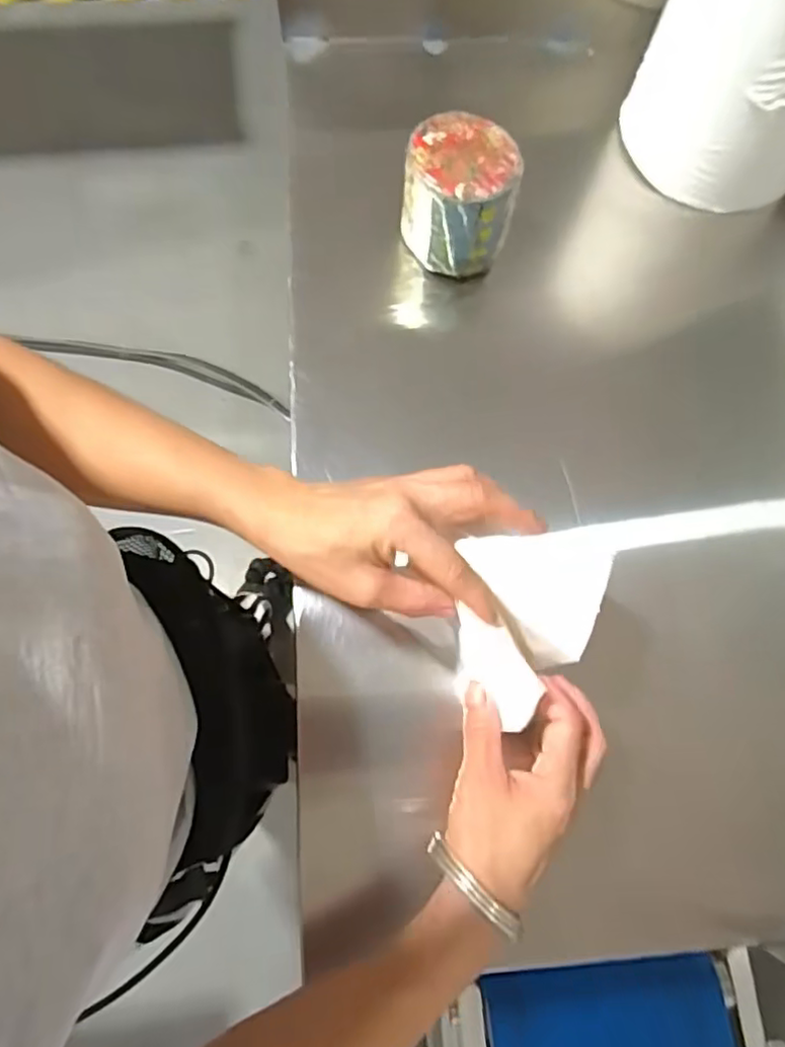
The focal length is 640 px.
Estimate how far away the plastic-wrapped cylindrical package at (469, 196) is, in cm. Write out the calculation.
Opposite edges: (461, 111), (461, 281)
Physical size ≈ 14.0 cm
Size in pixels = 281 - 111 = 170 px
Distance = focal length * physical size / size in pixels = 640 * 14.0 / 170 = 52.7 cm
